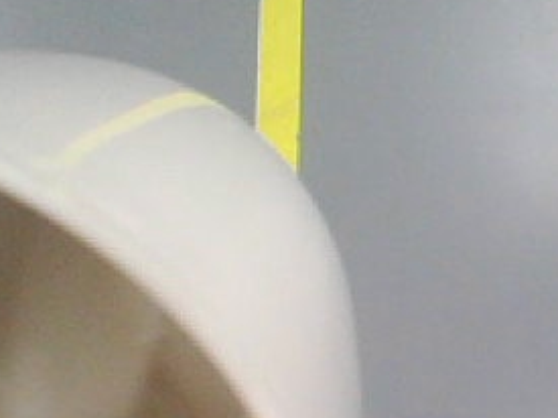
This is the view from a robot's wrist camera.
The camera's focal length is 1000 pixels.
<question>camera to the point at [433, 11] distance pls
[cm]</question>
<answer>132.0cm.</answer>
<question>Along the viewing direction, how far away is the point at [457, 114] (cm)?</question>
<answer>124.2cm.</answer>
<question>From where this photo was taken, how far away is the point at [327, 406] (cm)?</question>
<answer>10.3cm.</answer>
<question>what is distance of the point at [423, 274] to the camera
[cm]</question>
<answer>115.0cm.</answer>
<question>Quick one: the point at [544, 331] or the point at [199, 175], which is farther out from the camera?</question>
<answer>The point at [544, 331].</answer>
